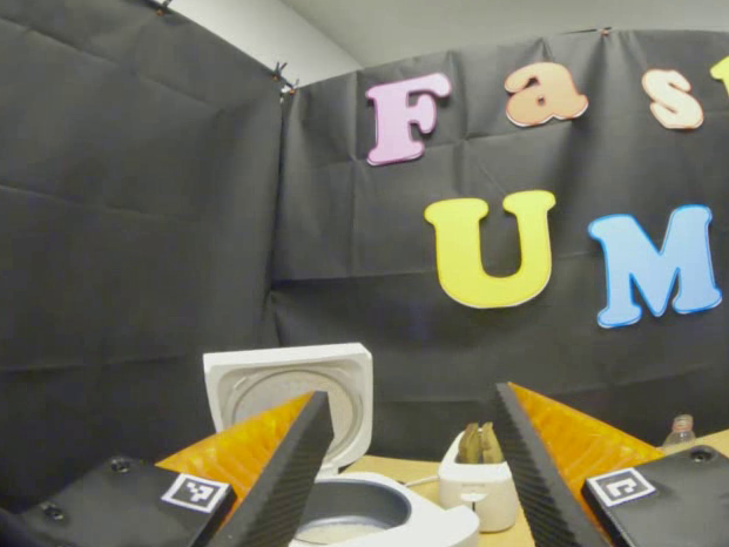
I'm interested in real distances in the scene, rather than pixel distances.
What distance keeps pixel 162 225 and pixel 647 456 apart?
1.053 metres

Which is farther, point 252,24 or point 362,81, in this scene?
point 252,24

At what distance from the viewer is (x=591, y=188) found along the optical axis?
820 mm

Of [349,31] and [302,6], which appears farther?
[349,31]

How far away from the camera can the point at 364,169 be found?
3.771ft

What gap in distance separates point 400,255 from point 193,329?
0.632 metres

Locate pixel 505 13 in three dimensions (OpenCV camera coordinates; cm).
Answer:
(95.7, -207.2, 190.3)

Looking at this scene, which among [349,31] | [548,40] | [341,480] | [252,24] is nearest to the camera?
[341,480]

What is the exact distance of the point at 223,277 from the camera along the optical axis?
1.077m

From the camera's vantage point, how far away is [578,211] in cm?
83.5

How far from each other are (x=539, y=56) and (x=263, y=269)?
1.216 m

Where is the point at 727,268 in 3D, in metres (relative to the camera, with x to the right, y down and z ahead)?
(0.893, 0.028, 0.608)

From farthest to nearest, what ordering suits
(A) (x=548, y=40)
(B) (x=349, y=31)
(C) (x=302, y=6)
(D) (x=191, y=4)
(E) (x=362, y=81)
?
(B) (x=349, y=31) > (C) (x=302, y=6) > (D) (x=191, y=4) > (E) (x=362, y=81) > (A) (x=548, y=40)

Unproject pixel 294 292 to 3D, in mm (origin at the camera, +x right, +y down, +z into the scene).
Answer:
(-226, 73, 1185)

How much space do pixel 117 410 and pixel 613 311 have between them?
4.051 ft

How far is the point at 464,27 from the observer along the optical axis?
7.225 feet

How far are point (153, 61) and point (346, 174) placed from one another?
0.763 metres

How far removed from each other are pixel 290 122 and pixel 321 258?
2.157 feet

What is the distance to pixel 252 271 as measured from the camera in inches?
46.76

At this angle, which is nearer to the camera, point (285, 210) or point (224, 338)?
point (224, 338)

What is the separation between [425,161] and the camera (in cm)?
105.4

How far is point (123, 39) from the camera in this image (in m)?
0.694

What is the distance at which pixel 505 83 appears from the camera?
3.143ft
